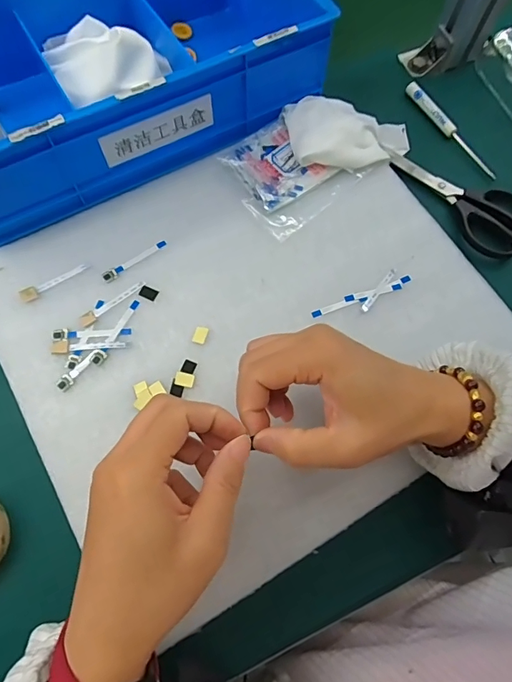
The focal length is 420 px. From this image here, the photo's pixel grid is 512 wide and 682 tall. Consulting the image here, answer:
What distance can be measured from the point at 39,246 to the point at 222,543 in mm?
290

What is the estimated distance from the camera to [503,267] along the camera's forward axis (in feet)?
1.285

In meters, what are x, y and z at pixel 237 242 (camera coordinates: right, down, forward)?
(-0.016, -0.085, 0.366)

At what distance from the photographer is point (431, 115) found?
0.431 m

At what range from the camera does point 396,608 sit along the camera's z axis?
322mm

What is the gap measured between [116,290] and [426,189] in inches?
11.71

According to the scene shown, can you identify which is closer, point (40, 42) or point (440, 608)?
point (440, 608)

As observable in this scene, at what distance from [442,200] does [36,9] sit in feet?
1.390

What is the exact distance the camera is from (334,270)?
36.5 centimetres

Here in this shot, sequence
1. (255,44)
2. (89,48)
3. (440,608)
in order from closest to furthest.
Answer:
(440,608) → (255,44) → (89,48)

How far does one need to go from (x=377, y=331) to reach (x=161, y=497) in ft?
0.718

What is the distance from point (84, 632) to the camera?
0.204 metres

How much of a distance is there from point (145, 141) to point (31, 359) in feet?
0.663

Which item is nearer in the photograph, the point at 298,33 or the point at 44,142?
the point at 44,142

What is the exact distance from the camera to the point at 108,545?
20.7 centimetres

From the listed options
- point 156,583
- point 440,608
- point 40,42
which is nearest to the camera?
point 156,583

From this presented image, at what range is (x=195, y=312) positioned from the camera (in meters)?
0.347

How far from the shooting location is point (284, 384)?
0.248 m

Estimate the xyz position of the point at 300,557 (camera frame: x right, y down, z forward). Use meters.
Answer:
(0.031, 0.150, 0.294)

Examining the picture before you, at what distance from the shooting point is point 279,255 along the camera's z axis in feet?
1.198

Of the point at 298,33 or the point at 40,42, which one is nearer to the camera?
the point at 298,33

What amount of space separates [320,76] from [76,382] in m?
0.354

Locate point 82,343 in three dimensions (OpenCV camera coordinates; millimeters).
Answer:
(-136, 2, 333)
